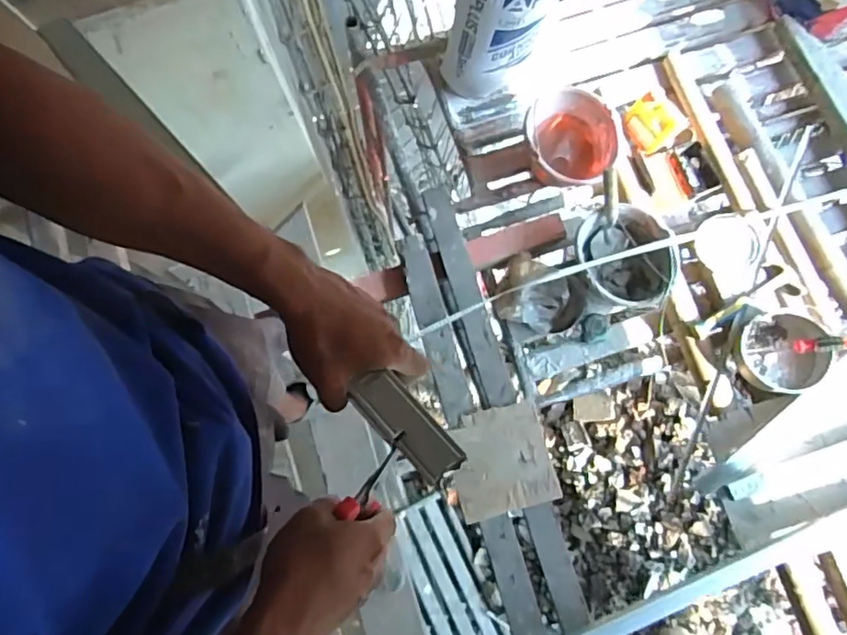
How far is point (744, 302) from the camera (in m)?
1.378
